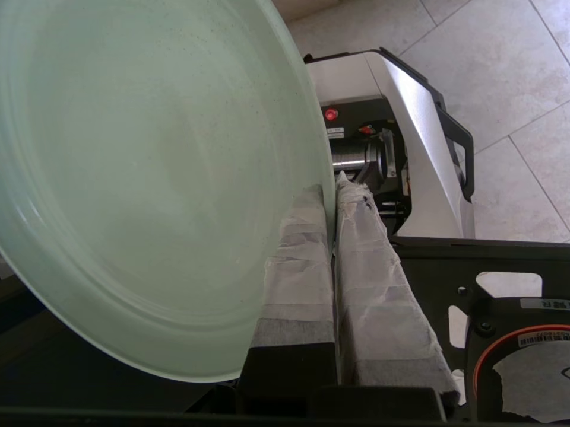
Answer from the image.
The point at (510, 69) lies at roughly 88.6 cm from the camera.
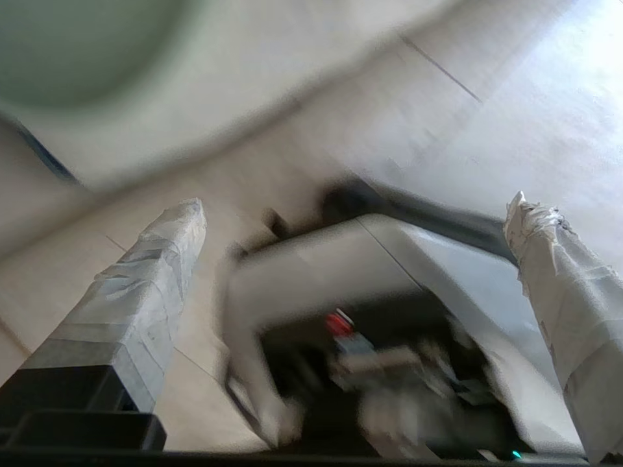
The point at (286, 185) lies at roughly 73.5 cm from the camera.
